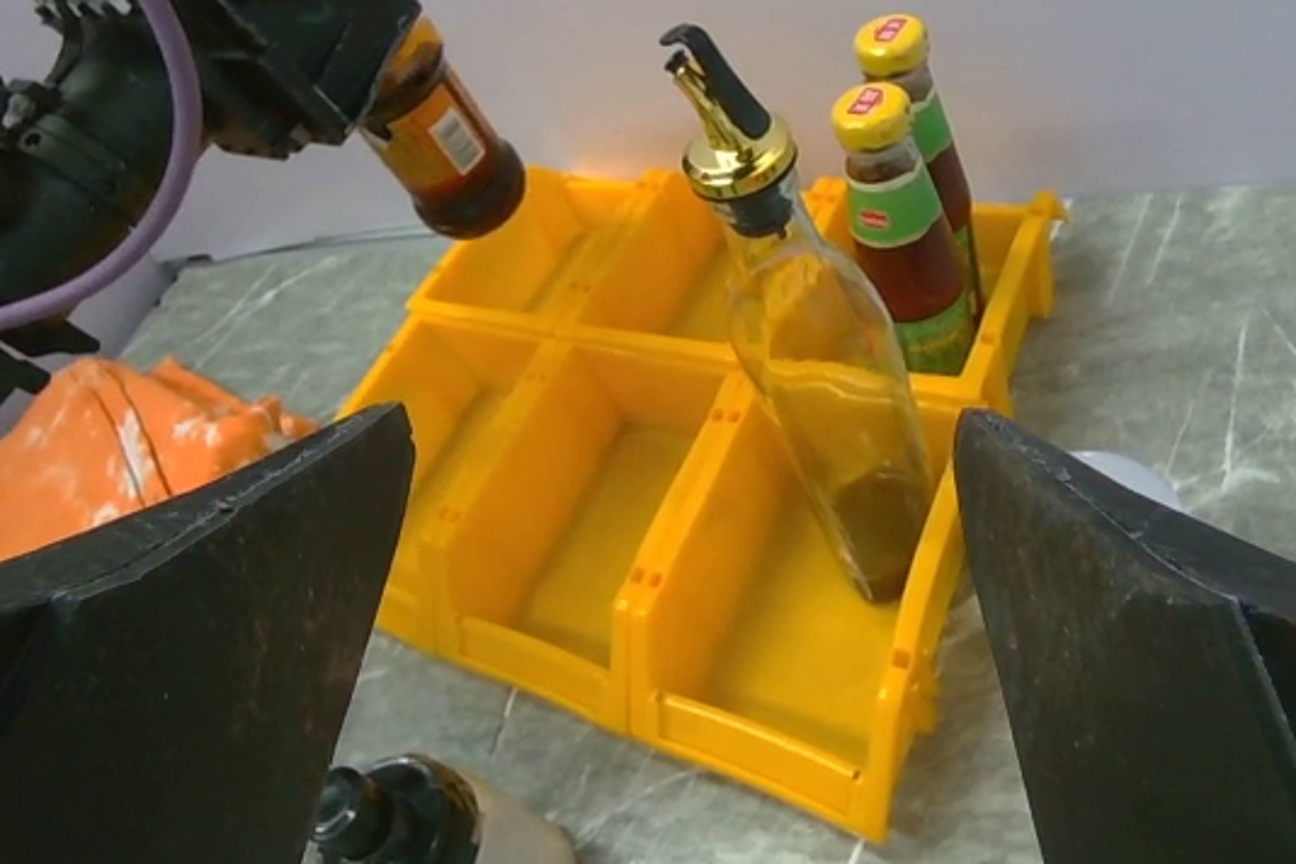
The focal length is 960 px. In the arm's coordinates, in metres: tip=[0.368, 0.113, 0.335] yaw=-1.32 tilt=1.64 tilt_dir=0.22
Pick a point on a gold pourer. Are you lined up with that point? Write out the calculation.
Gold pourer: pixel (746, 168)
Where the gripper would land if lowered vertically: below the image
Offset right in the image ~ -0.005 m
Offset up in the image ~ 0.139 m
Image right, in the arm's axes = (cos(yaw), sin(yaw)) = (cos(-1.32), sin(-1.32)) = (0.248, -0.969)
Image up, in the arm's axes = (-sin(yaw), cos(yaw)) = (0.969, 0.248)
Move = offset right * image right + offset up * image up = -0.005 * (0.248, -0.969) + 0.139 * (0.969, 0.248) = (0.133, 0.039) m
Goal = tip + move = (0.368, 0.113) + (0.133, 0.039) = (0.501, 0.152) m
Length of the move = sqrt(0.133**2 + 0.039**2) = 0.139 m
Lined up (within 0.02 m)? 0.139 >= 0.02, so no
